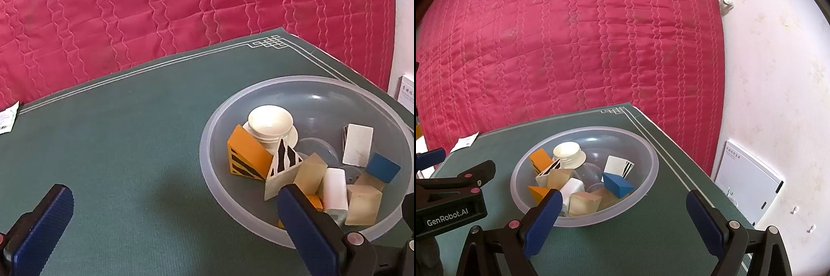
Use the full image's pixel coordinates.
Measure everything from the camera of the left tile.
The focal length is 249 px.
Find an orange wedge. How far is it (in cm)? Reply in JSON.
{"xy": [245, 154], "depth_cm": 21.5}
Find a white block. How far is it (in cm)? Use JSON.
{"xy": [356, 145], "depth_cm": 20.1}
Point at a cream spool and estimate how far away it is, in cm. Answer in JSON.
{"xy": [270, 122], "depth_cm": 24.9}
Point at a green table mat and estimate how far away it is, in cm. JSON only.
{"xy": [134, 152], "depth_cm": 29.9}
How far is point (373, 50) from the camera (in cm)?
58.5
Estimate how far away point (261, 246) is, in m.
0.17
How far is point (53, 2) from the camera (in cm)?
42.3
